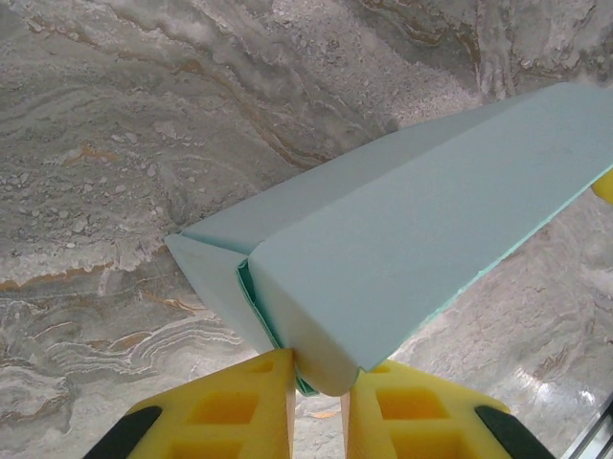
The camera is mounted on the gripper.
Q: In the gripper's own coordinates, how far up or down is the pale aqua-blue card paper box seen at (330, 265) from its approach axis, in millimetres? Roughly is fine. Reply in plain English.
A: Go 26 mm up.
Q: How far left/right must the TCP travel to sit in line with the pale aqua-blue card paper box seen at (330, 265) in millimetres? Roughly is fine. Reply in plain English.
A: 3 mm to the right, more or less.
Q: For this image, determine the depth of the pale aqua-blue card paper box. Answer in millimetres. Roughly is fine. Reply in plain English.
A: Roughly 88 mm from the viewpoint.
